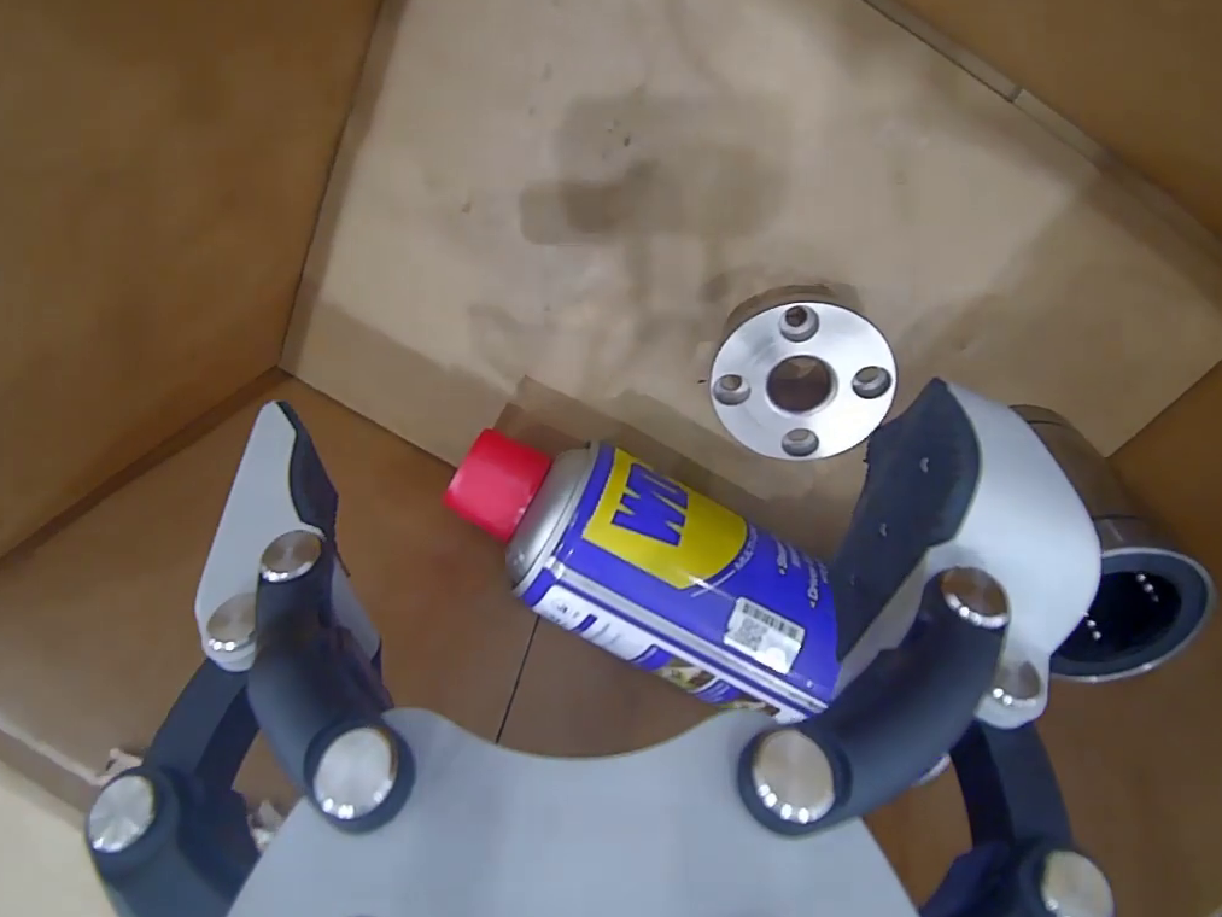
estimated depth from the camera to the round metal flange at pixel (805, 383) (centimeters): 20.3
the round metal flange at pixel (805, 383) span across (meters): 0.063
